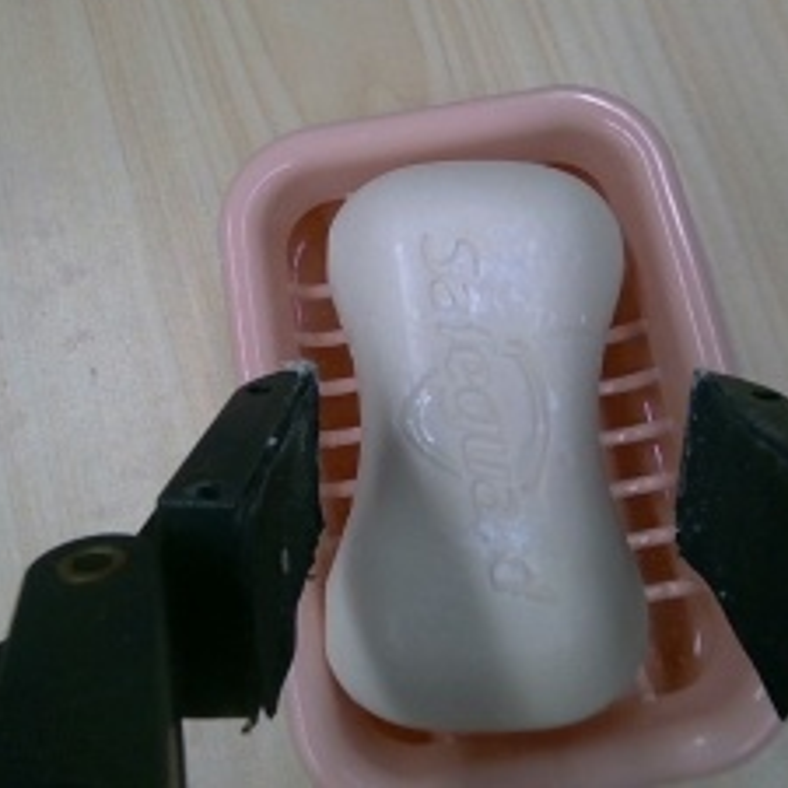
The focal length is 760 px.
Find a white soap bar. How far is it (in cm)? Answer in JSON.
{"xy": [485, 621], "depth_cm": 10.4}
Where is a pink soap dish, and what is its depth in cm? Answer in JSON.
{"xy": [691, 723], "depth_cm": 12.0}
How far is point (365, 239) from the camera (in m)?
0.121
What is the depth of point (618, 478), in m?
0.142
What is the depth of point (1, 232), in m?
0.169
